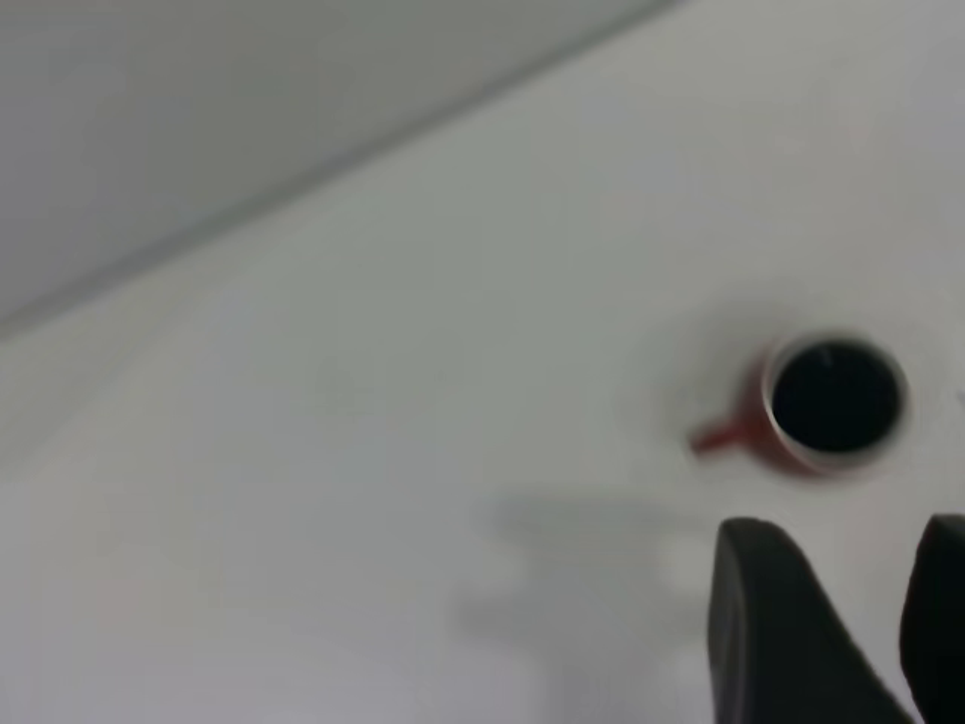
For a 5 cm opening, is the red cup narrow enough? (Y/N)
N
